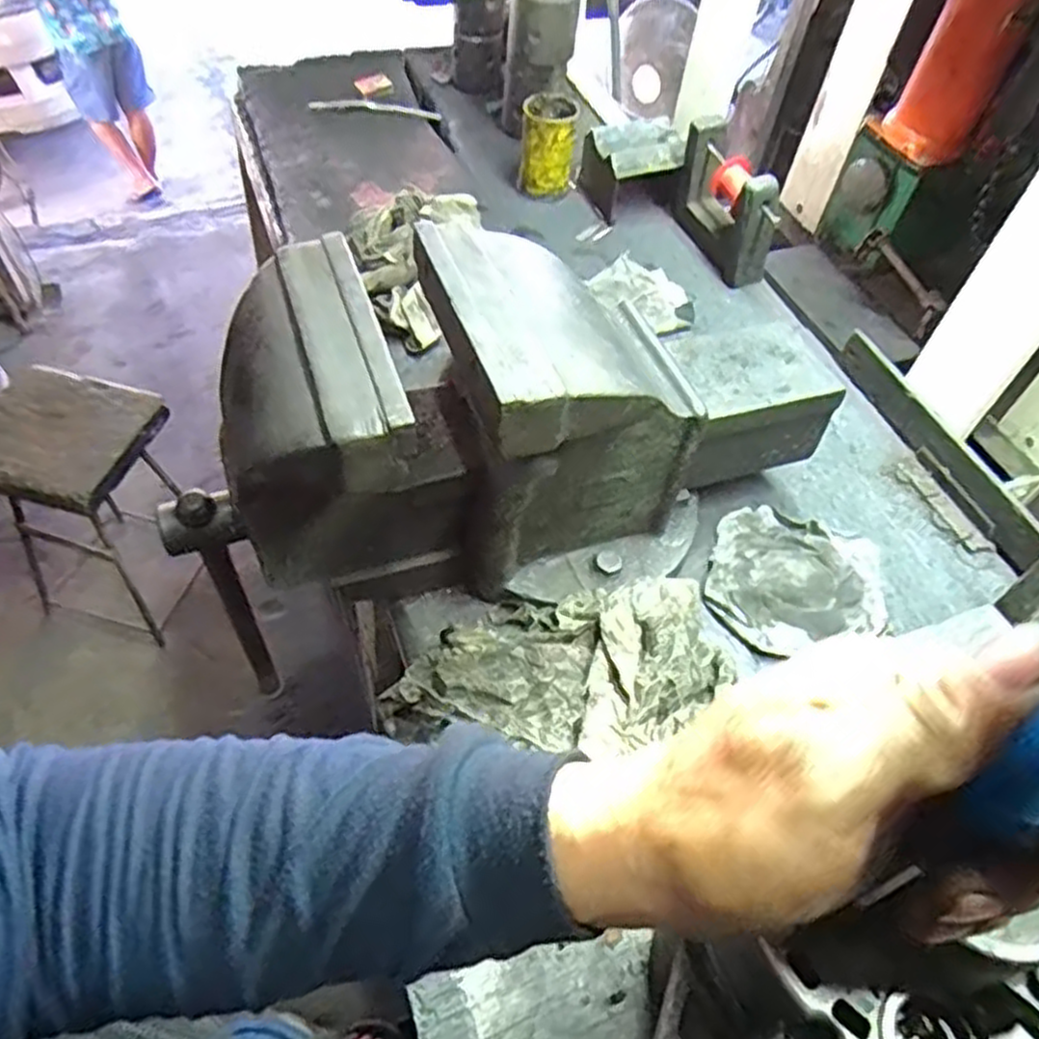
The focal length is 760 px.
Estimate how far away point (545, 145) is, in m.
1.018
